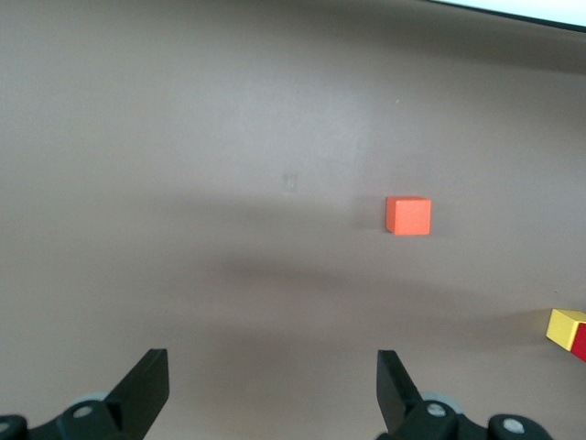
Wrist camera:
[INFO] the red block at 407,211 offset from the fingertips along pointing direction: 13.3 inches.
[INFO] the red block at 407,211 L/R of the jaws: Right.
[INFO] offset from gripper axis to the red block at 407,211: 6.6 inches right, 2.0 inches up.
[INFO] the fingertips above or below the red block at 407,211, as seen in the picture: Below.
